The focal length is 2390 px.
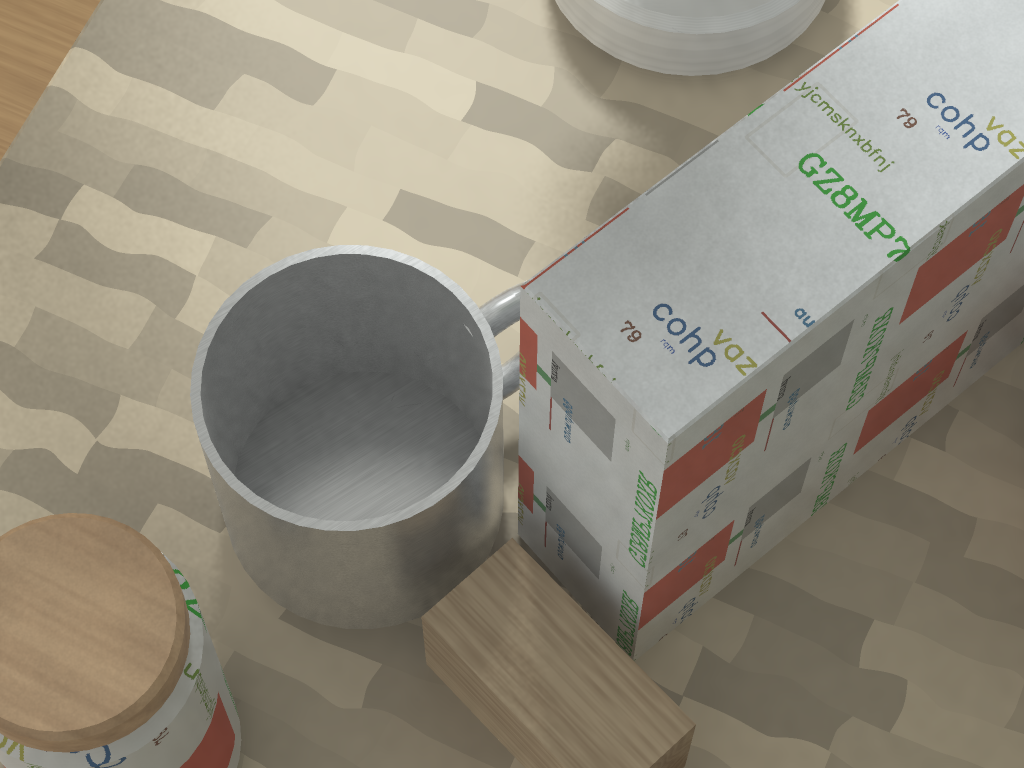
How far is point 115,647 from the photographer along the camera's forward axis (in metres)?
0.621

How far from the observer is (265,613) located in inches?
29.77

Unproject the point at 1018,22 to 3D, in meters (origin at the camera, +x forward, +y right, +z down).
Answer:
(0.632, 0.134, -0.096)

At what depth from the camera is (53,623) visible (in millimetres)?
624

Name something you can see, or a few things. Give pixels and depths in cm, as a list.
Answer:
- mug (356, 431): 77.7 cm

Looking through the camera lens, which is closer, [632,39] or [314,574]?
[314,574]

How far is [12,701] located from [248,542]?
119 millimetres

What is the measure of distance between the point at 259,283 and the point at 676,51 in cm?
19.3

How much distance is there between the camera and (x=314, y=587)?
72.2cm

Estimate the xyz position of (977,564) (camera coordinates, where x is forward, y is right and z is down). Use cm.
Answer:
(76.3, 14.9, 5.8)

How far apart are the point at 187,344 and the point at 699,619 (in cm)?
19.3

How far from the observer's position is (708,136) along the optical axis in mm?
826

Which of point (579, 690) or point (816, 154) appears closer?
point (816, 154)

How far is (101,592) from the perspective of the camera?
0.627 meters

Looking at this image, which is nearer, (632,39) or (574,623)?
(574,623)

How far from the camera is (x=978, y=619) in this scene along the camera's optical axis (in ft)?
2.479

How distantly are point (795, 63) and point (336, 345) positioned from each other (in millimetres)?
199

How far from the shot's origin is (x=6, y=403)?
2.576ft
